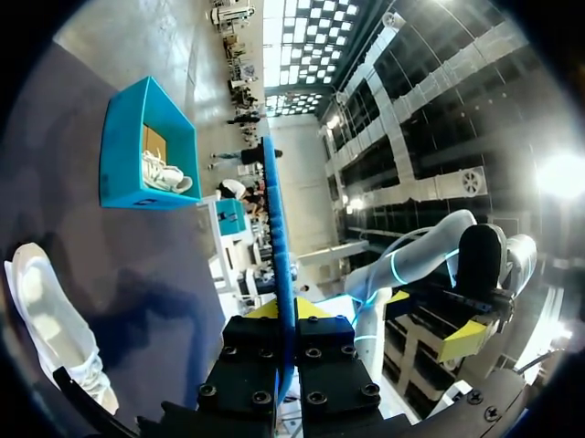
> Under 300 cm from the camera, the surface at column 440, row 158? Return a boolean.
False
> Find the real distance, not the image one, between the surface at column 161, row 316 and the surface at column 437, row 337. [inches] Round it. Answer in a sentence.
The direct distance between the surface at column 161, row 316 and the surface at column 437, row 337 works out to 293 in.
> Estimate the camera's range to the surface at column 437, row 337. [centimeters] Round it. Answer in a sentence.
From the viewpoint of this photo, the surface at column 437, row 337 is 422 cm away.
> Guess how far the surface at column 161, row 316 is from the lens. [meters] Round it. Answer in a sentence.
The surface at column 161, row 316 sits 0.42 m from the camera.
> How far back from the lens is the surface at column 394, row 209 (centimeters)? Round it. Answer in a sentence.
From the viewpoint of this photo, the surface at column 394, row 209 is 649 cm away.
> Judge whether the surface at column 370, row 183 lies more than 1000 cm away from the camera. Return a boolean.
False
